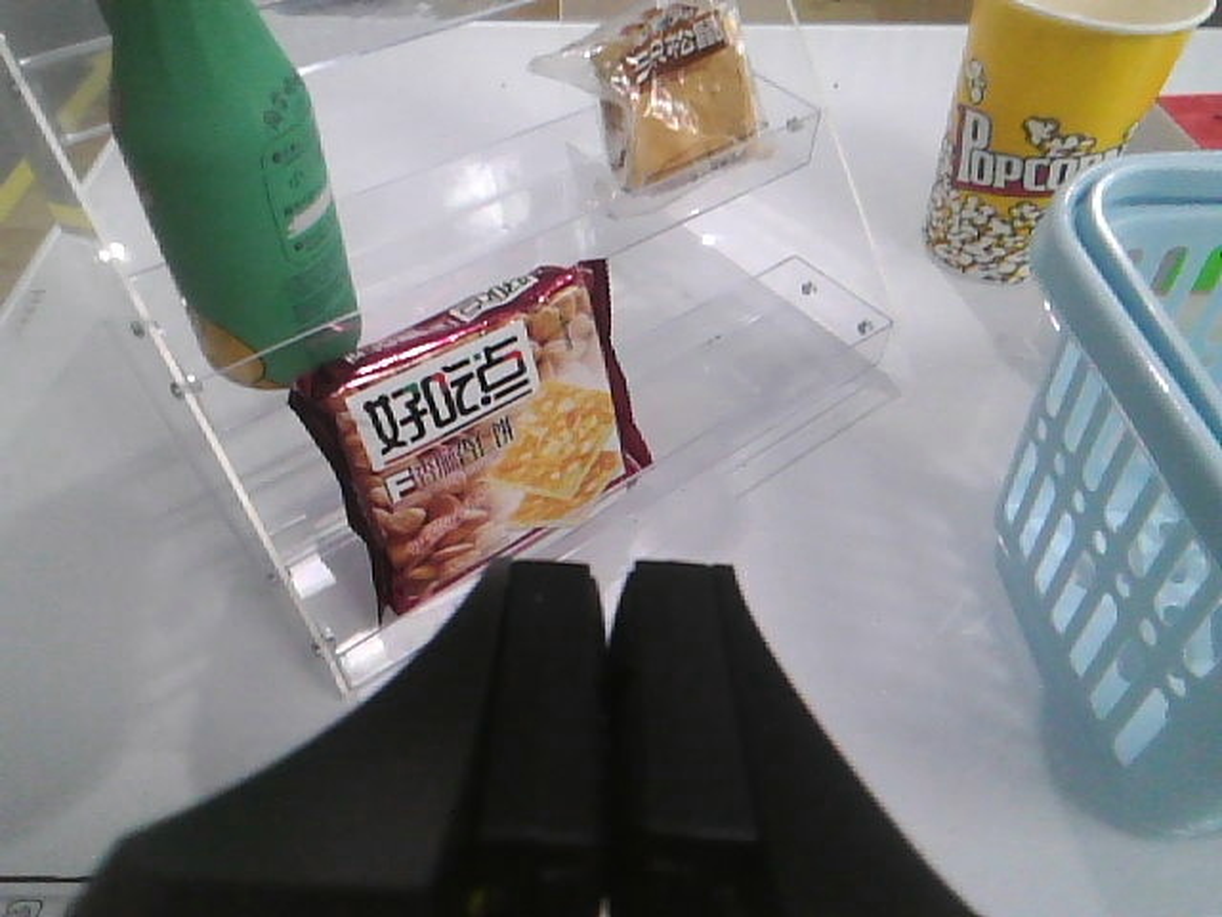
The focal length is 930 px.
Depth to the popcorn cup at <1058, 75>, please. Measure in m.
0.489 meters
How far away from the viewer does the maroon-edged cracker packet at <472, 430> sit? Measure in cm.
39.0 centimeters
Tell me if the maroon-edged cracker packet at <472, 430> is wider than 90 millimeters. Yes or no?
yes
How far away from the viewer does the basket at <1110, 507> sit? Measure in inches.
13.6 inches
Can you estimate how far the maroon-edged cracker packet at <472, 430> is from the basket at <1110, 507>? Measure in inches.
9.7 inches
